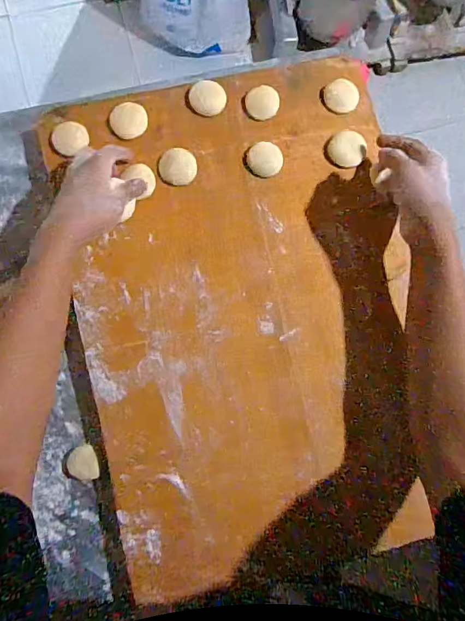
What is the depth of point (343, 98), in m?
0.56
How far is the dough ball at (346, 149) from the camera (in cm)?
55.1
